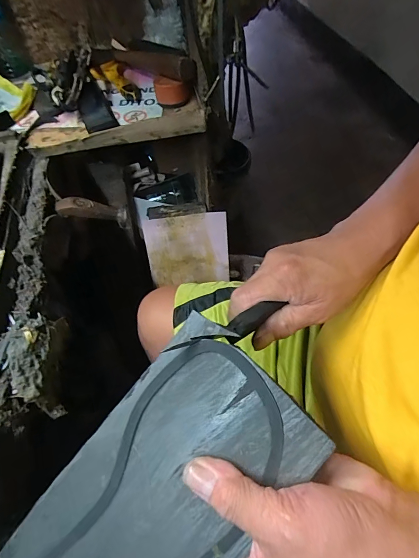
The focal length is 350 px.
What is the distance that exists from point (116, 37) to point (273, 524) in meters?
0.80

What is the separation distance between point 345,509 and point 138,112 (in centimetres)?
59.0

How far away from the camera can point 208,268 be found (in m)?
0.79

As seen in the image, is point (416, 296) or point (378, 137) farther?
point (378, 137)

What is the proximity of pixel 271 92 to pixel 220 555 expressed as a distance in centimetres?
196.9

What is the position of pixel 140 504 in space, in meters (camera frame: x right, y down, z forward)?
(-0.046, 0.150, 0.230)

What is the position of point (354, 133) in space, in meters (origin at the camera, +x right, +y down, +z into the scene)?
(0.835, -0.840, 2.018)

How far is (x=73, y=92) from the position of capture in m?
0.52

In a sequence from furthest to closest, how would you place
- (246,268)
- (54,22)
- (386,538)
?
(246,268)
(54,22)
(386,538)

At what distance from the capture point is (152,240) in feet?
2.46

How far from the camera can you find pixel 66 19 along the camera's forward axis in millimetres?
676

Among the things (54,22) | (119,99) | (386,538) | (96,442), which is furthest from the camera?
(54,22)

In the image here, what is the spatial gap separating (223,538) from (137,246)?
63.9 cm

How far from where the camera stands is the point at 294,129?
6.264 feet

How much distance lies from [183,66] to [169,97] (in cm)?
5.0

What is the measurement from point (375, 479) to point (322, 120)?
2.10m

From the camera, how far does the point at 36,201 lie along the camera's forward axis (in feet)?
1.58

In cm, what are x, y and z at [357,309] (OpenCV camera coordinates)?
(13.2, 2.7, 31.1)

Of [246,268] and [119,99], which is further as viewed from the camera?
[246,268]

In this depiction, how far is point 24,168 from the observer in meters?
0.51

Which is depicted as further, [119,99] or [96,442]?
[119,99]

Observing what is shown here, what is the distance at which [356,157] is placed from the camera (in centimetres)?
205.3

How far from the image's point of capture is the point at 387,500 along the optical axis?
0.20m
